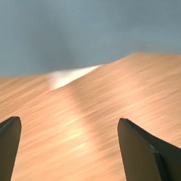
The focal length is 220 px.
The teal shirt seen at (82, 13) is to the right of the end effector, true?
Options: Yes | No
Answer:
Yes
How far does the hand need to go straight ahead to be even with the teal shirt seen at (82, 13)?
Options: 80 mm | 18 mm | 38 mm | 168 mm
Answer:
168 mm
